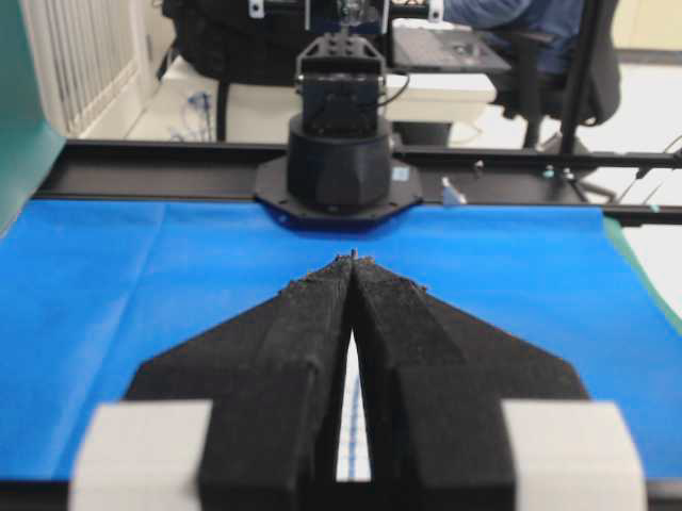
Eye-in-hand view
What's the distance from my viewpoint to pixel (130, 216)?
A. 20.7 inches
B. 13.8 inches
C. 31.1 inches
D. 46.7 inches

C

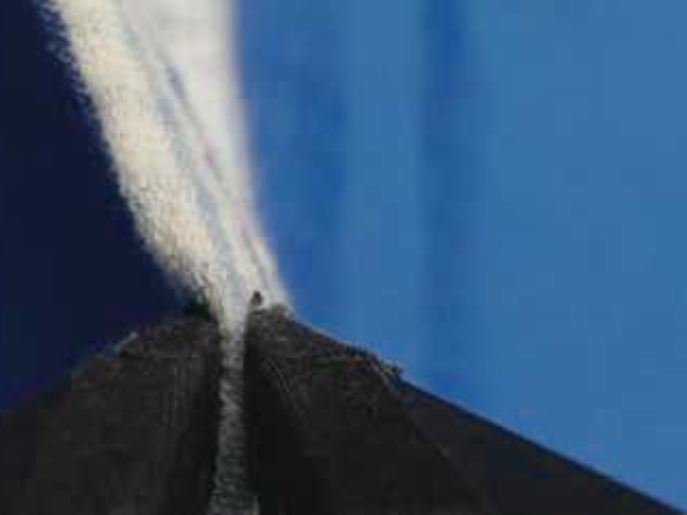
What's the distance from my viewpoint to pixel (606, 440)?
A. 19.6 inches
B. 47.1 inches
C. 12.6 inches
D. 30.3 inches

C

